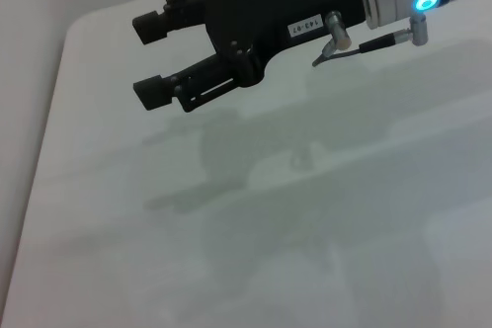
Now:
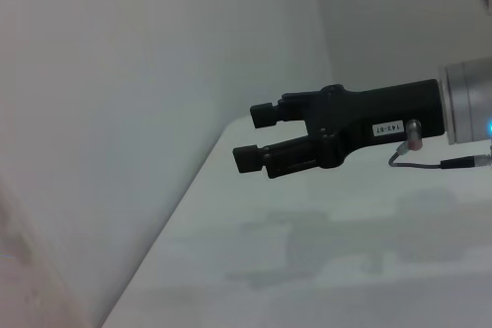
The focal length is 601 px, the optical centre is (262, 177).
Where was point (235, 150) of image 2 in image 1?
[137, 85]
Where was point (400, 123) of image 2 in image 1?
[318, 17]
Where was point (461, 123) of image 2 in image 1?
[385, 6]
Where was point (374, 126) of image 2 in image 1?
[290, 27]
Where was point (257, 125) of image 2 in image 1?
[145, 41]
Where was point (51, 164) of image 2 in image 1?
out of view
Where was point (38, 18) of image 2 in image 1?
out of view
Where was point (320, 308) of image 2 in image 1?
[260, 222]
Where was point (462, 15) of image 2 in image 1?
out of view
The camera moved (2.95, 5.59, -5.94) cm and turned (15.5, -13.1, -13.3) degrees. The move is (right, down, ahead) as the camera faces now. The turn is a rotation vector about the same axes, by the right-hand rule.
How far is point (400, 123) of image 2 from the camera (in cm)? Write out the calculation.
In image 1: (318, 17)
Lens distortion: small
With the camera's turn undone = (318, 17) rotated by (-15.5, 13.1, 13.3) degrees = (476, 212)
Disparity in y = 212 - 123 = 89 px
Pixels from centre = 212 - 177 = 35 px
Depth = (focal length * move down - pixels from centre * move ahead) / disparity = (601 * 5.59 - 35 * (-5.94)) / 89 = (3359.59 - (-207.9)) / 89 = 3567.49 / 89 = 40.1 cm
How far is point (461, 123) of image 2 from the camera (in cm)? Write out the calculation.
In image 1: (385, 6)
Lens distortion: small
With the camera's turn undone = (385, 6) rotated by (-15.5, 13.1, 13.3) degrees = (550, 216)
Disparity in y = 216 - 123 = 93 px
Pixels from centre = 216 - 177 = 39 px
Depth = (focal length * move down - pixels from centre * move ahead) / disparity = (601 * 5.59 - 39 * (-5.94)) / 93 = (3359.59 - (-231.66)) / 93 = 3591.25 / 93 = 38.6 cm
